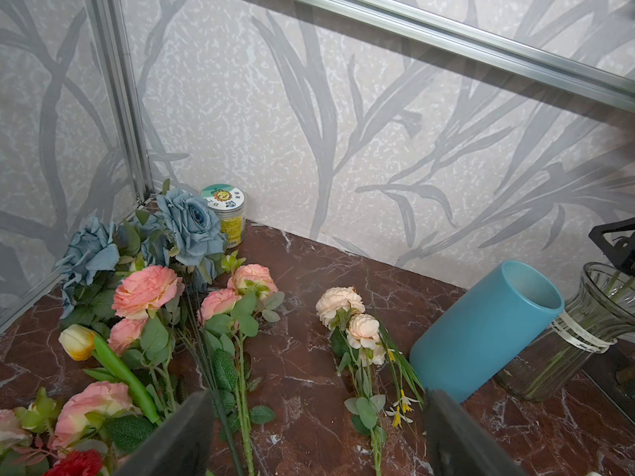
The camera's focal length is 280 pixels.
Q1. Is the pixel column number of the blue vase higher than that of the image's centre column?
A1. yes

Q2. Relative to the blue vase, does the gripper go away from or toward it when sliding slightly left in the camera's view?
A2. away from

